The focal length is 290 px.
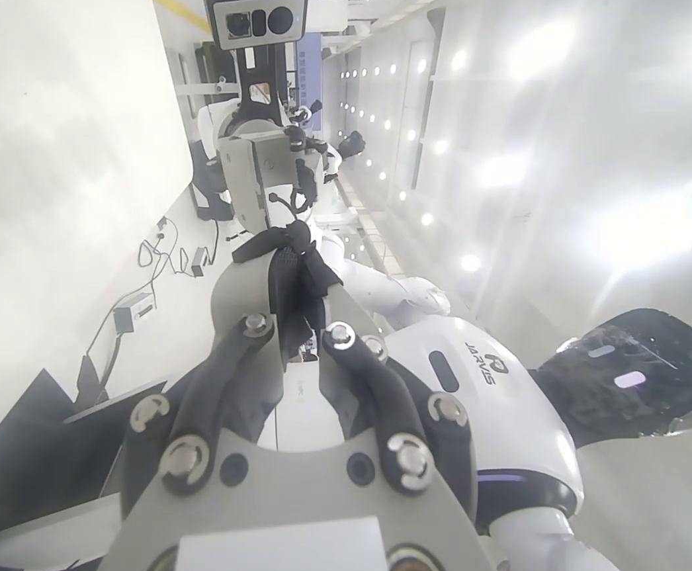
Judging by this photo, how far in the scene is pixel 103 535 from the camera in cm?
47.2

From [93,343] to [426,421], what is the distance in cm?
163.0

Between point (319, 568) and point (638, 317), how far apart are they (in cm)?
71.7

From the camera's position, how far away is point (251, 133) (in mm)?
223

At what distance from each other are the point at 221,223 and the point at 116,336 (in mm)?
2012

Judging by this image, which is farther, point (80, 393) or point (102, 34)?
point (80, 393)

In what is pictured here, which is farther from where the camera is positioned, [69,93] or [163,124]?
[163,124]

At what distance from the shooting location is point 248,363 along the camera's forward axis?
8.1cm

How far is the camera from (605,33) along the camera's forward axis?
11.121 ft

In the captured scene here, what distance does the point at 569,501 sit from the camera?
1.514ft

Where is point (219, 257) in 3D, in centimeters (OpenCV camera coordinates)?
(-141.6, -32.6, 308.0)

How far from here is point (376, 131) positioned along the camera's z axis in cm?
671.3

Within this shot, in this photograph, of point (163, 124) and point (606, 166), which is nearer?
point (163, 124)

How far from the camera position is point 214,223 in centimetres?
303.6

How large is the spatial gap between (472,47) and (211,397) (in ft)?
20.633

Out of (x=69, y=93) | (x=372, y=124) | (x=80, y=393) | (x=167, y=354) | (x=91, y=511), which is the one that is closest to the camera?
(x=69, y=93)

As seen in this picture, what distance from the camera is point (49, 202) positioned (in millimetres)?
271

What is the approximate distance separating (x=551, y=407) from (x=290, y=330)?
54.2 cm

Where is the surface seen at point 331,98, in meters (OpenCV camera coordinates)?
(-0.361, -4.293, 6.389)

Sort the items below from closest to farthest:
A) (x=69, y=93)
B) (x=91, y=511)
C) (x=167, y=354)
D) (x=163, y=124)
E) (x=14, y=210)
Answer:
(x=14, y=210) → (x=69, y=93) → (x=91, y=511) → (x=163, y=124) → (x=167, y=354)

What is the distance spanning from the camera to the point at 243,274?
0.363 feet

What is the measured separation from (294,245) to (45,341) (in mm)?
331

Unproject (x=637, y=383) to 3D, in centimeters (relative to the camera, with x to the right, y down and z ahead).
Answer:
(42.9, 14.1, 52.9)
